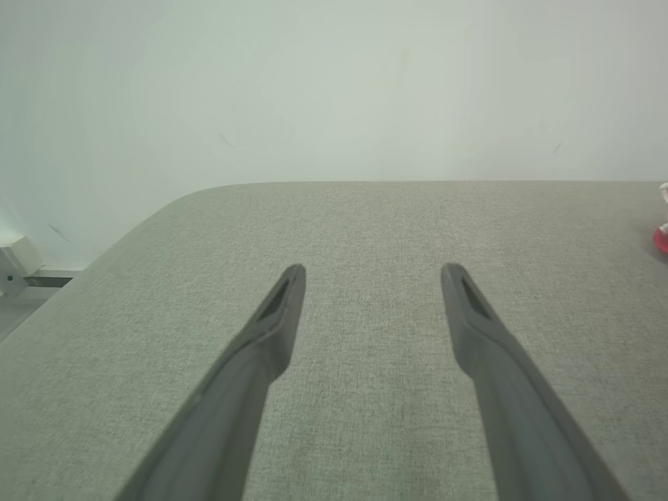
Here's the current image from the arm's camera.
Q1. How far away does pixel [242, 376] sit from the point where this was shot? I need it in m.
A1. 0.073 m.

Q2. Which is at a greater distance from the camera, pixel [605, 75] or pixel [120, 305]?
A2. Pixel [605, 75].

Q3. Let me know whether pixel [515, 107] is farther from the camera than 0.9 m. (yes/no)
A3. No.

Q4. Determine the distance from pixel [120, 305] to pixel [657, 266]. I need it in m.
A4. 0.441 m.

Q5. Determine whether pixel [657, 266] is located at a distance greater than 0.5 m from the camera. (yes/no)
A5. No.

